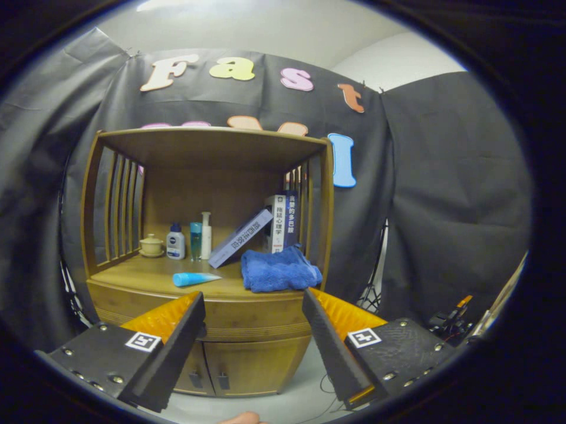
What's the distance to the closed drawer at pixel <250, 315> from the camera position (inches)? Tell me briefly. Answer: From the viewpoint of this photo, the closed drawer at pixel <250, 315> is 13.4 inches away.
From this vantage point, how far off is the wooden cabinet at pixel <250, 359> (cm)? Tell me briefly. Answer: In this image, the depth of the wooden cabinet at pixel <250, 359> is roughly 36.7 centimeters.
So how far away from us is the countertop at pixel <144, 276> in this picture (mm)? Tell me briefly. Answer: The countertop at pixel <144, 276> has a depth from the camera of 352 millimeters.
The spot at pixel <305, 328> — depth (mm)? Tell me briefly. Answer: Measured from the camera, the spot at pixel <305, 328> is 387 millimeters away.
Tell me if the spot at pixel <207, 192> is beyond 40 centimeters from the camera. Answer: yes
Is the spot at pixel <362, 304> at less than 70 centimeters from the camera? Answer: no
